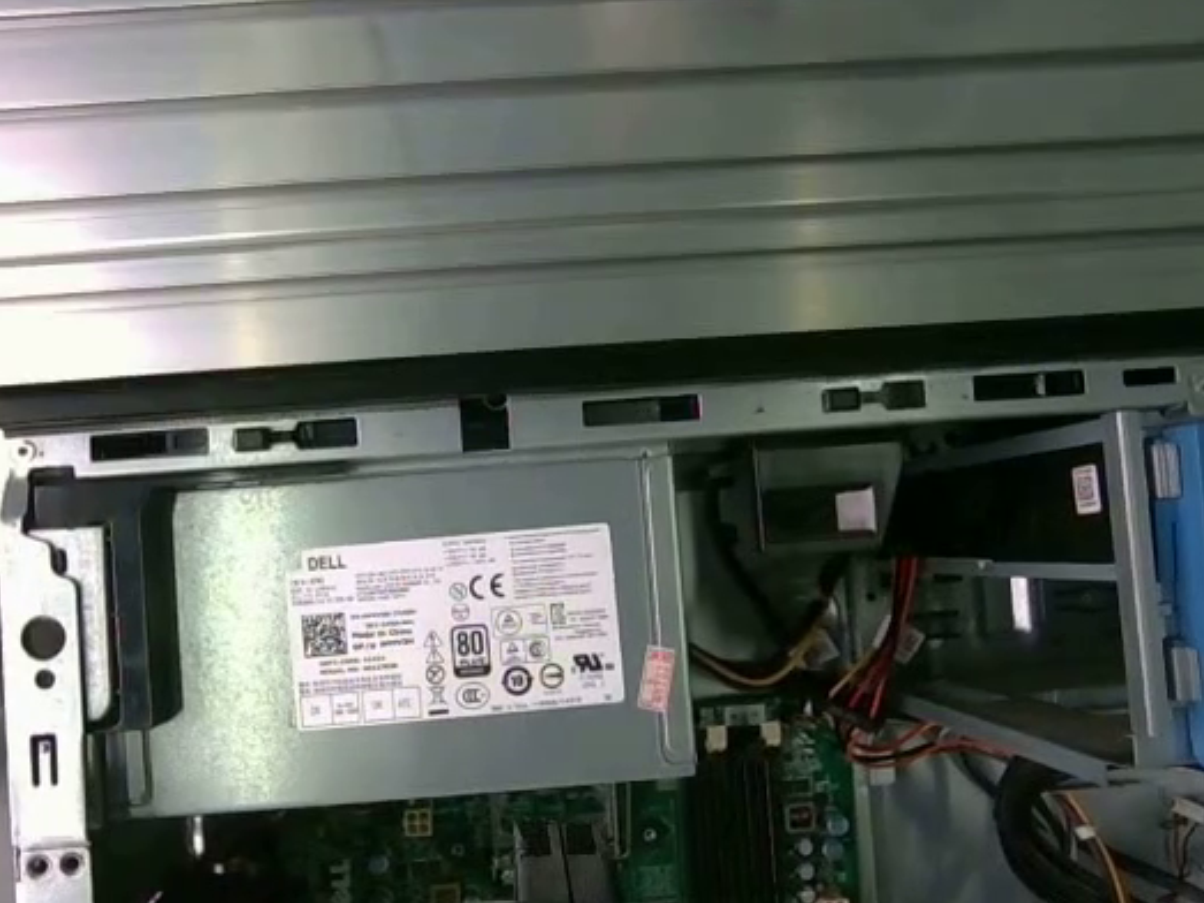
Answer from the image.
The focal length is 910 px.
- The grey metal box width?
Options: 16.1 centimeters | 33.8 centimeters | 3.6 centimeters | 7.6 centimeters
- 7.6 centimeters
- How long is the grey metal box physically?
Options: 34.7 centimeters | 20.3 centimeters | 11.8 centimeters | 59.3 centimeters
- 11.8 centimeters
